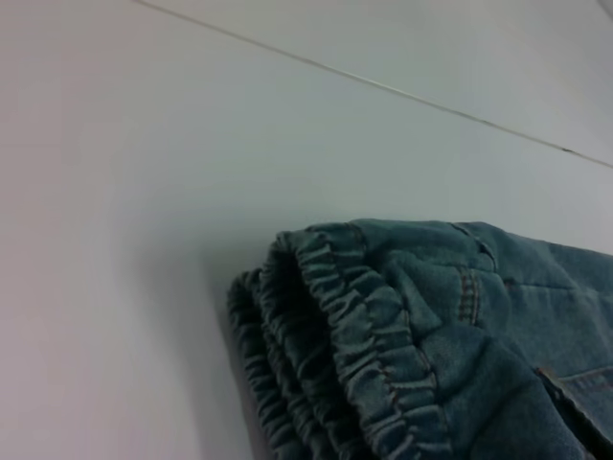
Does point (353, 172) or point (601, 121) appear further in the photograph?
point (601, 121)

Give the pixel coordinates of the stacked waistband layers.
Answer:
(345,345)

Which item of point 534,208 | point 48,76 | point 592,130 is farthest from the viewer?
point 592,130

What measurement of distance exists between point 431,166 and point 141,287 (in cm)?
22.9

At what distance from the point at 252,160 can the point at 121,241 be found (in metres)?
0.091

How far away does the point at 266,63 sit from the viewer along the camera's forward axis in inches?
13.87

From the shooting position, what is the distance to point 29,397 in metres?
0.176

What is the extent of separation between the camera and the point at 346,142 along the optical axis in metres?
0.347

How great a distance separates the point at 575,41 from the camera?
0.778 m

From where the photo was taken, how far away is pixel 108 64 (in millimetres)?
280

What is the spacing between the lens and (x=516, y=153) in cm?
46.6

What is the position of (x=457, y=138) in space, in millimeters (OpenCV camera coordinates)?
(115, -69, 427)

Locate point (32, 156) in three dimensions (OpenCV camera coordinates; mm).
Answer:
(-103, -29, 227)

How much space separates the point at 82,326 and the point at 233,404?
58mm

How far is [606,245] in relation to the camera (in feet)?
1.481

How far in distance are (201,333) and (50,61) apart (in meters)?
0.142

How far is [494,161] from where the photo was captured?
437mm

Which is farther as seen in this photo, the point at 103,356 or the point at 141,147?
the point at 141,147
